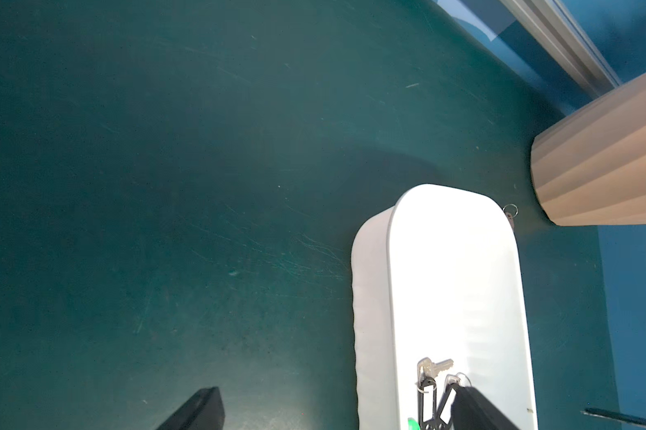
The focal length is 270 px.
What lateral correction lines the TCP up with the flower pot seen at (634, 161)?
(a) right by 33.8 cm
(b) left by 33.8 cm
-> a
Please estimate how far the flower pot lies ahead of the gripper tips along its pointing axis.
(a) 88.1 cm
(b) 25.0 cm
(c) 46.9 cm
(d) 165.4 cm
-> b
